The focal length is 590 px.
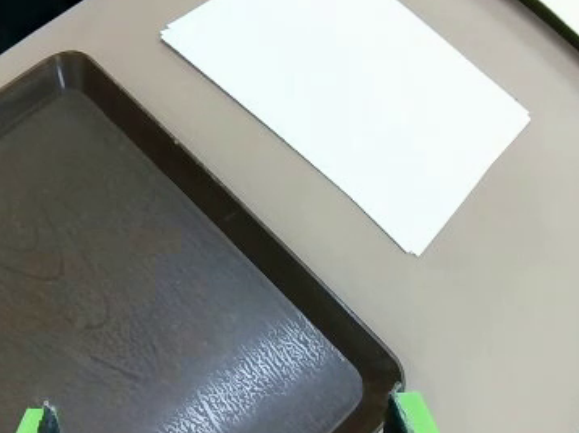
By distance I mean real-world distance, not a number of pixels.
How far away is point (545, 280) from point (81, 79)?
0.434 m

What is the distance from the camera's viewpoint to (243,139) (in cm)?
48.0

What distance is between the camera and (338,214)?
1.537 feet

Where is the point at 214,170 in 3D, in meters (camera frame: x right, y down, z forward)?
(-0.060, -0.037, 0.464)

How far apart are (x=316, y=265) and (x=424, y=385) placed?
12.4cm

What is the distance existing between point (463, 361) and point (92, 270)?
29.2 centimetres

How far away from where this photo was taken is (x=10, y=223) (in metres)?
0.411

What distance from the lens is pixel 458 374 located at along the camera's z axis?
43.3 cm

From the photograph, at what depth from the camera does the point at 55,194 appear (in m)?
0.427

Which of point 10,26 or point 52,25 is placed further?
point 10,26

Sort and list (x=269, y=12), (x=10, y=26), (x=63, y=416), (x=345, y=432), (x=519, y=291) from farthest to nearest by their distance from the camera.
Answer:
1. (x=10, y=26)
2. (x=269, y=12)
3. (x=519, y=291)
4. (x=345, y=432)
5. (x=63, y=416)

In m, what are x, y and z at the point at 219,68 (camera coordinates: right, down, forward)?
(-0.060, -0.132, 0.506)

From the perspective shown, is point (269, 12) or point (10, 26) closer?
point (269, 12)

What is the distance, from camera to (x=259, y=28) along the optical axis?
533 mm

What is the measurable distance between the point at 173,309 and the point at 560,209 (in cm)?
36.3

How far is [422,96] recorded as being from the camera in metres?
0.535

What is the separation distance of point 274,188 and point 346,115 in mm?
101

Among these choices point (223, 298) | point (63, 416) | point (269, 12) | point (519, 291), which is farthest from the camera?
point (269, 12)

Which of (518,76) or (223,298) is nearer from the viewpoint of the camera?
(223,298)

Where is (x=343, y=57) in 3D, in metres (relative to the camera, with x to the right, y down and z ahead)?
(0.053, -0.149, 0.536)

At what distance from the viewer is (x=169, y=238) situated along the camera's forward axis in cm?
43.0

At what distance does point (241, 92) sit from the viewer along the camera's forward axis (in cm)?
49.8

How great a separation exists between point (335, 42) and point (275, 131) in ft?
0.402
